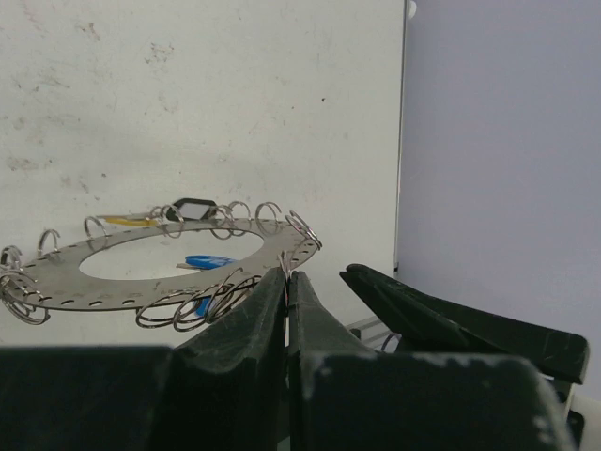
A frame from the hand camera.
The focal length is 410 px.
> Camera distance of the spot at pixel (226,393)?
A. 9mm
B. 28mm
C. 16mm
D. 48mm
D
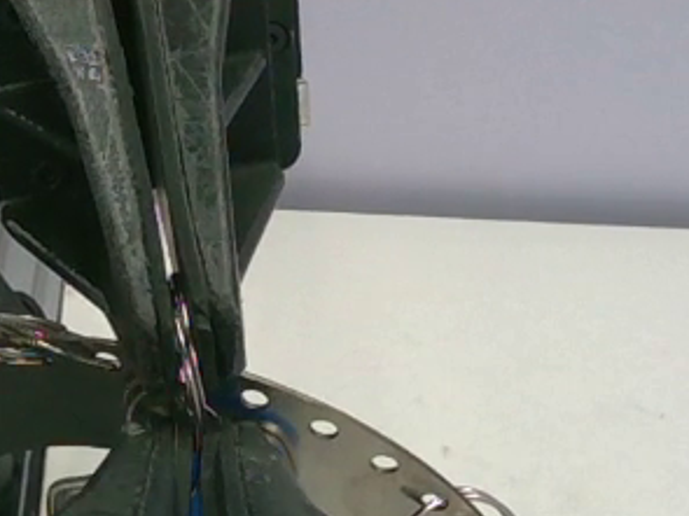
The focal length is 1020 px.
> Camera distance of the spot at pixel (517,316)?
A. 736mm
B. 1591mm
A
